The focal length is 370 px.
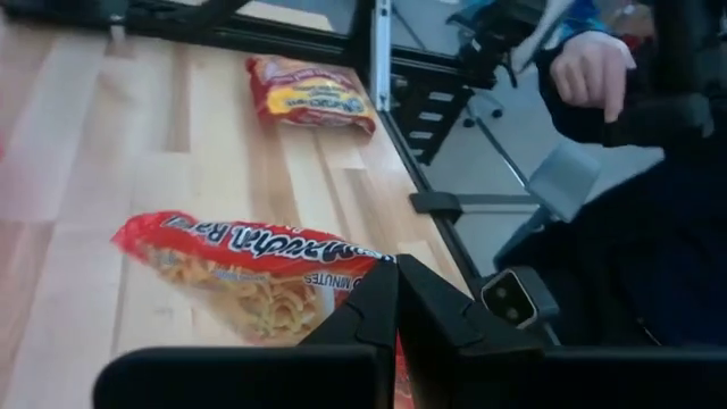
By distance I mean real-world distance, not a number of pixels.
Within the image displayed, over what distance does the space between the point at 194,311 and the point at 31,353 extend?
85 millimetres

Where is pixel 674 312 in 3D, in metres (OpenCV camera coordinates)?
(0.492, 0.167, 0.580)

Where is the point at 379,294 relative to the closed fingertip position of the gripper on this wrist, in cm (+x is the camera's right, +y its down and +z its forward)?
(-0.7, -0.1, -3.1)

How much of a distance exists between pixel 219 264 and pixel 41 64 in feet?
1.292

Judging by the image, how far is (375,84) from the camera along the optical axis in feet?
1.680

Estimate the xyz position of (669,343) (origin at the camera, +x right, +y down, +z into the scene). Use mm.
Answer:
(481, 215, 576)

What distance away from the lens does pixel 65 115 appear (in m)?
0.330

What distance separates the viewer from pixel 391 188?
0.404 meters

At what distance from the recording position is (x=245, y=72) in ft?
1.545

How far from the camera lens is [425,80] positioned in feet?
2.051

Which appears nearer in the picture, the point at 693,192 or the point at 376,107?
the point at 376,107

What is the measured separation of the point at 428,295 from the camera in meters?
0.078

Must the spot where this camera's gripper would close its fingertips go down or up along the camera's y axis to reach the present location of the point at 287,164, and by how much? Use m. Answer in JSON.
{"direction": "up", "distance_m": 0.064}

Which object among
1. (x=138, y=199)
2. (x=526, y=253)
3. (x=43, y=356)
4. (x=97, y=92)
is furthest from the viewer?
(x=526, y=253)

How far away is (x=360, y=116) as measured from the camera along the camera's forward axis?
43.5 centimetres

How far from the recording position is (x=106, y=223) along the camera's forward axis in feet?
0.892

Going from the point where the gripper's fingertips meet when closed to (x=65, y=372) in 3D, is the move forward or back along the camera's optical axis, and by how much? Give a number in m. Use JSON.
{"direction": "forward", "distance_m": 0.094}

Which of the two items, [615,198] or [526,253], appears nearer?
[615,198]

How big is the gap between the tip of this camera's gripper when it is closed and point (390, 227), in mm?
253

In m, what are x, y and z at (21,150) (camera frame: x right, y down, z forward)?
(-0.276, -0.046, 0.292)

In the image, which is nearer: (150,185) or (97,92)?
(150,185)

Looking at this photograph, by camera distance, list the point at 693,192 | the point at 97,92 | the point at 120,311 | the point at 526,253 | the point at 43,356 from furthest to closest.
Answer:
the point at 526,253 > the point at 693,192 > the point at 97,92 > the point at 120,311 > the point at 43,356

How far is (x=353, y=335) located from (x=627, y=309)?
28.75 inches

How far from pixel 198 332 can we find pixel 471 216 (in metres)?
1.704

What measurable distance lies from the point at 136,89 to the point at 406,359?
1.371 feet

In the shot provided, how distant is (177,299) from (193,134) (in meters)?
0.182

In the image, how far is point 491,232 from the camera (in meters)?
1.783
